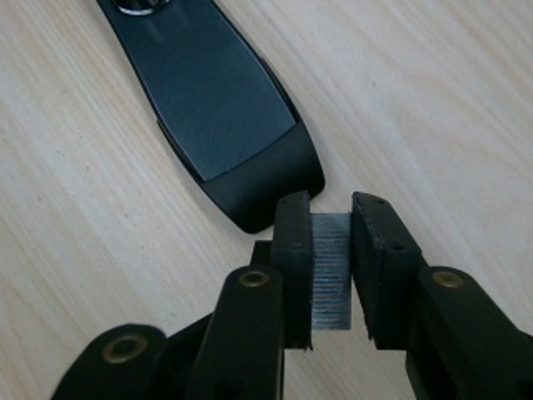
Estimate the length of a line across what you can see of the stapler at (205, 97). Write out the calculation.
Actual size ≈ 4.8 cm
Opposite edges: (162, 126), (263, 61)
Apparent size = √((263 − 162)² + (126 − 61)²) = 120 px
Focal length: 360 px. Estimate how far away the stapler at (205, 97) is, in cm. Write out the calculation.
Distance from the camera = focal length × actual size ÷ apparent size = 360 × 4.8 ÷ 120 = 14.4 cm
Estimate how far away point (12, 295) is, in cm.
15.1
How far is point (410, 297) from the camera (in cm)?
7.5
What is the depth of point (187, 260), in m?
0.152
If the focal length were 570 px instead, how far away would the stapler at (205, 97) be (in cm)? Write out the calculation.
Distance from the camera = focal length × actual size ÷ apparent size = 570 × 4.8 ÷ 120 = 22.8 cm
